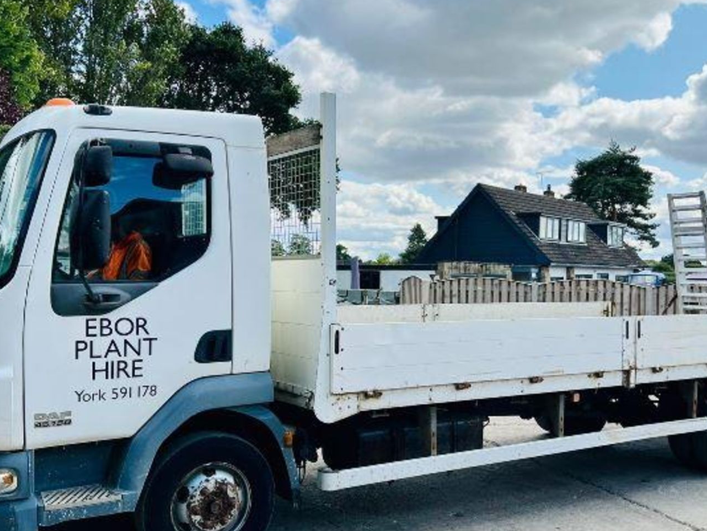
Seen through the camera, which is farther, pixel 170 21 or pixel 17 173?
pixel 170 21

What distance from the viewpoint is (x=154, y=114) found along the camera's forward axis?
4.79 meters

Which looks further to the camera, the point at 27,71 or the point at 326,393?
the point at 27,71

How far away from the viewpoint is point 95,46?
2876cm

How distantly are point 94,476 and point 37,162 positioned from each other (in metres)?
1.79

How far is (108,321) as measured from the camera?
4496mm

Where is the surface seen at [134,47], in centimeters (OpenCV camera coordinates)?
(-769, -764, 2874)

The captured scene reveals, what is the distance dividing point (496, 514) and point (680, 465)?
8.71 ft

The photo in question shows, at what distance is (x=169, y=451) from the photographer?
184 inches

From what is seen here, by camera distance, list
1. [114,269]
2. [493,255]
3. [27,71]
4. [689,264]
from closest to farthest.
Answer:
[114,269] < [689,264] < [27,71] < [493,255]

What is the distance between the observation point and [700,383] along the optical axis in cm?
720

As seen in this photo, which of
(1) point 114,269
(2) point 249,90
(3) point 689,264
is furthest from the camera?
(2) point 249,90

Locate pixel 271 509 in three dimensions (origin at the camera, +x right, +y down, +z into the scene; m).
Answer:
(-0.51, 1.51, 4.98)

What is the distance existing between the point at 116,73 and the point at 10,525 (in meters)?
26.6

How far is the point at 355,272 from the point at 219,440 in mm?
17189

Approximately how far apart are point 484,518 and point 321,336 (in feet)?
7.15

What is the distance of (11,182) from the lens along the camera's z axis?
15.6ft

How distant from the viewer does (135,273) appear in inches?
182

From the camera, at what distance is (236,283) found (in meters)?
4.88

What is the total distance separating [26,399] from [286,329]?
1669 millimetres

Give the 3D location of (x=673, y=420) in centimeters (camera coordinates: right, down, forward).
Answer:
(287, 139, 707)

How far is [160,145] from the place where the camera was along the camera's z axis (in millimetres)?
4729
